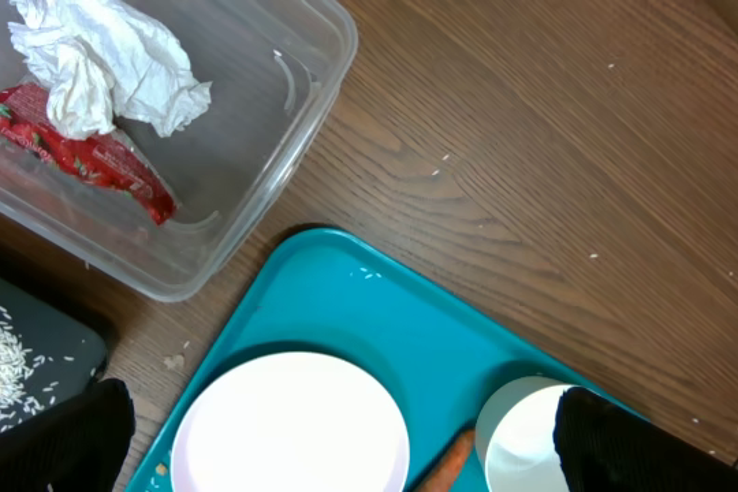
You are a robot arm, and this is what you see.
measured depth of the tray seen at [336, 302] (centimeters):
36
Wrist-cam up/down from the gripper axis toward the tissue seen at [105, 56]:
up
the tissue seen at [105, 56] lateral offset from the gripper axis (centimeters):
15 left
claw alignment to the plate seen at [294, 424] (centimeters):
4 left, then 22 down
the red wrapper seen at [100, 159] depth (from camera) (centimeters):
29
